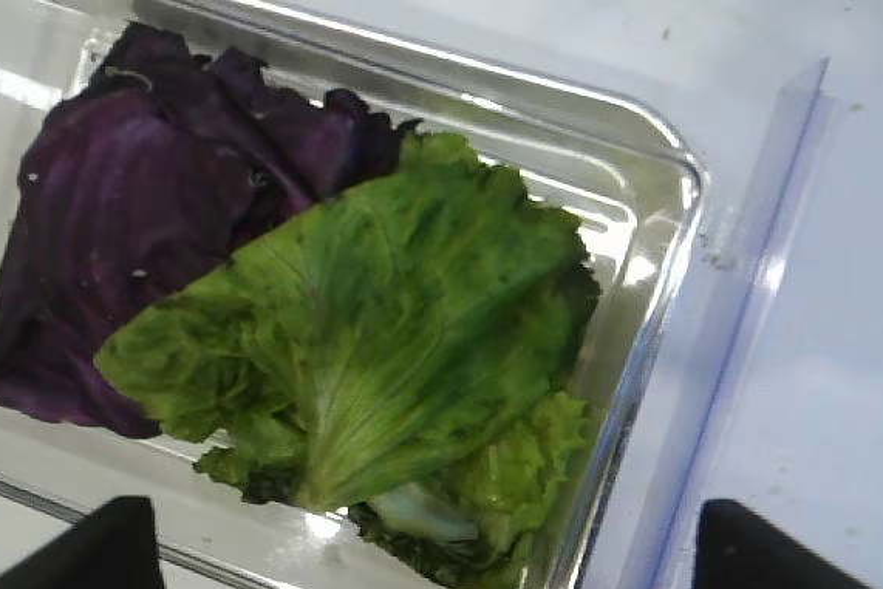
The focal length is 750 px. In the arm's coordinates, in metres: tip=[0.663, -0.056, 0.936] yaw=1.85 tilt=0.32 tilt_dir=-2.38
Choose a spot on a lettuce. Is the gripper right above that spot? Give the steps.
Lettuce: pixel (378, 333)
Spot straight below the gripper: (472, 440)
Gap right in the image: about -0.024 m
Gap up in the image: about 0.029 m
Image right, in the arm's axes = (cos(yaw), sin(yaw)) = (cos(1.85), sin(1.85)) = (-0.276, 0.961)
Image up, in the arm's axes = (-sin(yaw), cos(yaw)) = (-0.961, -0.276)
Move = gap right * image right + gap up * image up = -0.024 * (-0.276, 0.961) + 0.029 * (-0.961, -0.276) = (-0.021, -0.031) m
Target = tip + move = (0.663, -0.056) + (-0.021, -0.031) = (0.642, -0.087) m
Distance to move = sqrt((-0.021)^2 + (-0.031)^2) = 0.037 m
Lined up (within 0.02 m)? 0.037 >= 0.02, so no
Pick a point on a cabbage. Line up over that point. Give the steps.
Cabbage: pixel (115, 201)
Spot straight below the gripper: (472, 440)
Gap right in the image: about -0.093 m
Gap up in the image: about 0.062 m
Image right, in the arm's axes = (cos(yaw), sin(yaw)) = (cos(1.85), sin(1.85)) = (-0.276, 0.961)
Image up, in the arm's axes = (-sin(yaw), cos(yaw)) = (-0.961, -0.276)
Move = gap right * image right + gap up * image up = -0.093 * (-0.276, 0.961) + 0.062 * (-0.961, -0.276) = (-0.034, -0.106) m
Target = tip + move = (0.663, -0.056) + (-0.034, -0.106) = (0.629, -0.162) m
Distance to move = sqrt((-0.034)^2 + (-0.106)^2) = 0.111 m
Already lined up (within 0.02 m)? 0.111 >= 0.02, so no
